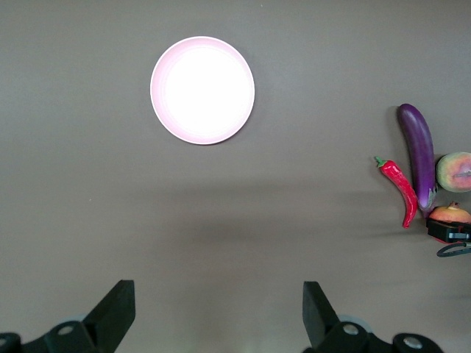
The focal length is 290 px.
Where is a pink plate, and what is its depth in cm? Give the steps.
Position in the image: (202, 81)
Endpoints: (202, 37), (202, 144)
Size in the image = 144 - 37 = 107 px
Physical size ~ 19.8 cm
Depth = focal length * physical size / size in the image = 290 * 19.8 / 107 = 53.7 cm
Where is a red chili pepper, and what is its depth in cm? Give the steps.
Position in the image: (388, 167)
Endpoints: (388, 160), (412, 218)
Size in the image = sqrt((412 - 388)**2 + (218 - 160)**2) = 63 px
Physical size ~ 13.4 cm
Depth = focal length * physical size / size in the image = 290 * 13.4 / 63 = 61.7 cm
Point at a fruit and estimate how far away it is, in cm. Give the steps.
Position in the image: (453, 165)
Endpoints: (453, 153), (453, 191)
Size in the image = 191 - 153 = 38 px
Physical size ~ 7.4 cm
Depth = focal length * physical size / size in the image = 290 * 7.4 / 38 = 56.5 cm
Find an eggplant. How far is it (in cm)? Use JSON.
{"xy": [413, 123], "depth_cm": 54.0}
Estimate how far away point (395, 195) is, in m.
0.604
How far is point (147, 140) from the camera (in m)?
0.578
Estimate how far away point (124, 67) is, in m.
0.551
